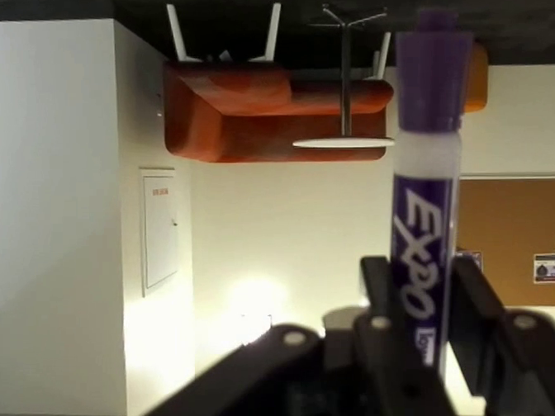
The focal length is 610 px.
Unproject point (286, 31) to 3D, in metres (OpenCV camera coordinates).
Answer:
(0.062, -1.094, 3.814)

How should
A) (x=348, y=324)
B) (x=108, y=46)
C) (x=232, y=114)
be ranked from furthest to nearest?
(x=232, y=114) → (x=108, y=46) → (x=348, y=324)

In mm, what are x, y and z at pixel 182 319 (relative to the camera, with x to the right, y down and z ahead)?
(-696, 829, 4493)

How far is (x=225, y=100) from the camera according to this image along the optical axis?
3722mm

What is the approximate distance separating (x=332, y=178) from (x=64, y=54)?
2.055 m

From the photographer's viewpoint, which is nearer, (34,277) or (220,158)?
(34,277)

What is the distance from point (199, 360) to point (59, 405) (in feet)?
4.654

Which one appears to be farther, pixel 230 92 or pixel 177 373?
pixel 177 373

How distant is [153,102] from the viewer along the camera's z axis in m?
3.910

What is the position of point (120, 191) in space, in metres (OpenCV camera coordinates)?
(-0.862, -0.092, 3.403)

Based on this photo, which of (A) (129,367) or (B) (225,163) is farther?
(B) (225,163)

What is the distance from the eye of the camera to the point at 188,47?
4157 mm

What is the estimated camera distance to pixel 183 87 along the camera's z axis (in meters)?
3.565

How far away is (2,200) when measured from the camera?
3.442 meters

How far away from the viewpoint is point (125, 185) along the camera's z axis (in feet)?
11.450

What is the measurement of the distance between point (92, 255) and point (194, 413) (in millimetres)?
3477

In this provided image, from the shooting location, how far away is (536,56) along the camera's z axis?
4.335 m

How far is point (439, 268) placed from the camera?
0.152 meters

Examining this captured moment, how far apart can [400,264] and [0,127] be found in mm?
3650

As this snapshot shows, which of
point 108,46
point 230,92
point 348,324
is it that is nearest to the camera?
point 348,324

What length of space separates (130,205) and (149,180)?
0.337 meters

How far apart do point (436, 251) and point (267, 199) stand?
14.677 feet

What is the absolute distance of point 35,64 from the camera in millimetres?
3398
